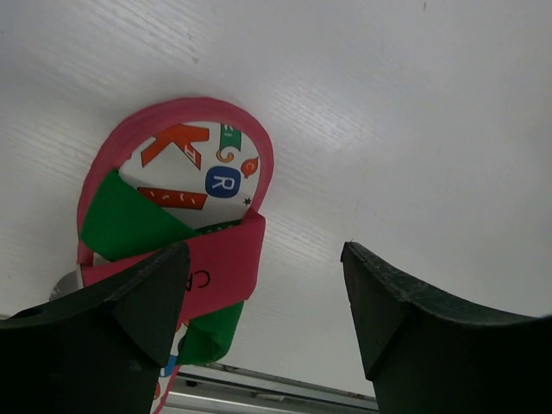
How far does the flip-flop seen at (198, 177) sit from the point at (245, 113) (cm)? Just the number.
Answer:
5.2
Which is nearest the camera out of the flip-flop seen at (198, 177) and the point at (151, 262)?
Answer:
point at (151, 262)
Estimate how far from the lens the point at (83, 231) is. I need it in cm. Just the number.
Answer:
19.2
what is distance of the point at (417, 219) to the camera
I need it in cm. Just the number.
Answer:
31.4
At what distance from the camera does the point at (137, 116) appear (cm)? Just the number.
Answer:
20.1
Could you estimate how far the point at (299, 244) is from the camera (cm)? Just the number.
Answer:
28.6
